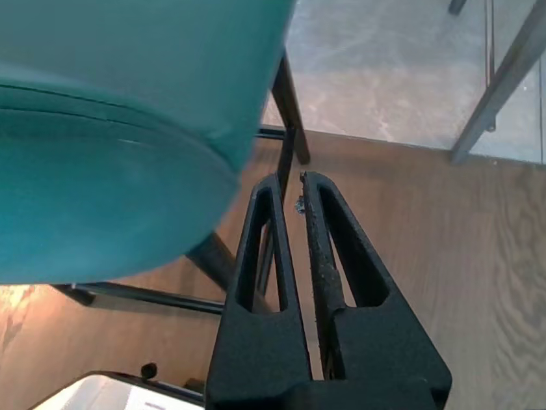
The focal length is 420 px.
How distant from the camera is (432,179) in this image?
2.950 ft

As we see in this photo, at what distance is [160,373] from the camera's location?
807 mm

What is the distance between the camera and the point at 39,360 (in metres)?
0.829

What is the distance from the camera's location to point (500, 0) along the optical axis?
1.054 m

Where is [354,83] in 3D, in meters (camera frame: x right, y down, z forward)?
(0.194, -0.291, 1.000)

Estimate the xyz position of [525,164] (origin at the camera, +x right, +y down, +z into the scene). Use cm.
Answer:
(53.5, -8.7, 89.4)

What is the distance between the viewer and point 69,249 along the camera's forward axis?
0.178 meters

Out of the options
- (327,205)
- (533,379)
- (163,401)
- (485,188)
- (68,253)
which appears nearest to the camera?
(327,205)

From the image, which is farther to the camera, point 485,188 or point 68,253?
point 485,188

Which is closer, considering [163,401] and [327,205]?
[327,205]

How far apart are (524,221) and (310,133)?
0.480m

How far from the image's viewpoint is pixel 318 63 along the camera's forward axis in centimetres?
103.0

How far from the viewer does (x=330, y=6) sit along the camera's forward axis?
109.2 cm

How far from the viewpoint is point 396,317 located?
0.081 meters

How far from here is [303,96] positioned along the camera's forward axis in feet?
3.280

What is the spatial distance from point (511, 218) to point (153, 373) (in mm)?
740

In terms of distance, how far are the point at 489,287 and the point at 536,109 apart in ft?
1.407

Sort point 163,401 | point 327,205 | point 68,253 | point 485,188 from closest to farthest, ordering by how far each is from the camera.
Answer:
point 327,205, point 68,253, point 163,401, point 485,188

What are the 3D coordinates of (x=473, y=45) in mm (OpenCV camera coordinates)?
(484, -385, 1011)

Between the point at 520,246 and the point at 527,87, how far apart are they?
1.258 feet

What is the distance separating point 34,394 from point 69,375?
0.075 m

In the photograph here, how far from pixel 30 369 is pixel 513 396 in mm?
910

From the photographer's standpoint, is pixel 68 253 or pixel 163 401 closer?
pixel 68 253
